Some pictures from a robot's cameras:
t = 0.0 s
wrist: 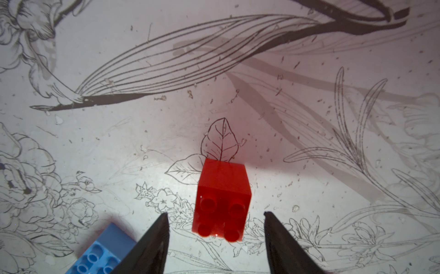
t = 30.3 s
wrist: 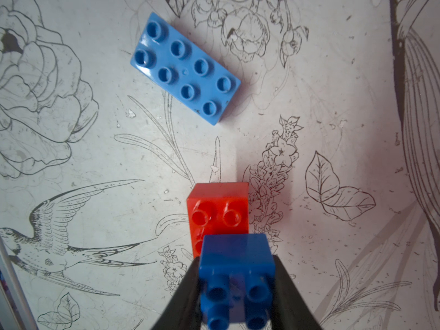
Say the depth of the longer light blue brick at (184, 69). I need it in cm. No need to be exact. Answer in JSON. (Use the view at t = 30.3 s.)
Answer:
{"answer_cm": 11}
